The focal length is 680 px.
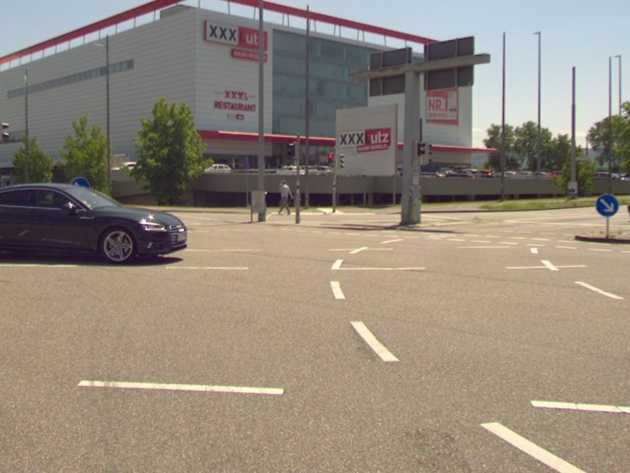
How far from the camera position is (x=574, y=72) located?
178 feet

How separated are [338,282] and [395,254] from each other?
16.0 ft

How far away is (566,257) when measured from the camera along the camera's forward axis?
14631mm

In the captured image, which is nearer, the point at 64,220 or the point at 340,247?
the point at 64,220

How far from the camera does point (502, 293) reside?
9.44 metres

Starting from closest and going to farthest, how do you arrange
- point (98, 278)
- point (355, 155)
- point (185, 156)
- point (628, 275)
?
point (98, 278) → point (628, 275) → point (355, 155) → point (185, 156)

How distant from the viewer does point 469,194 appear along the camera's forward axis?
5503 centimetres

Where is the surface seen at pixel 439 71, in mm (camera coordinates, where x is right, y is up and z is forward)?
(4589, 6004, 26058)

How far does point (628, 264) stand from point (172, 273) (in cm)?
816

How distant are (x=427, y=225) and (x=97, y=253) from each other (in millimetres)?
17671

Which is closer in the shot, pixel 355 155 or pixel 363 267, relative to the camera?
pixel 363 267

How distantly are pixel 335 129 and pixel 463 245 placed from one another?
28.4 meters

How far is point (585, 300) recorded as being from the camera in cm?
905

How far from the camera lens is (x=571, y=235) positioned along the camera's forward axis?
71.6 ft

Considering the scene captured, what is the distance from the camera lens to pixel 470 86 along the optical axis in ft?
82.9

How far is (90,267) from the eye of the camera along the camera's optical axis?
11279mm

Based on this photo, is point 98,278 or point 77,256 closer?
point 98,278

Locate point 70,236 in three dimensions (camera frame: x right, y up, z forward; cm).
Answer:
(-420, -2, 1139)

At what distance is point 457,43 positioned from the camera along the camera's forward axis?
83.9ft

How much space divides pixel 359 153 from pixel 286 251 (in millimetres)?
29318

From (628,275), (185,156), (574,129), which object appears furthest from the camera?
(574,129)

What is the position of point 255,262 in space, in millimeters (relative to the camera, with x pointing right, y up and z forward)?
(-1123, -462, 12774)

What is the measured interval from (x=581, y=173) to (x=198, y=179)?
29998mm
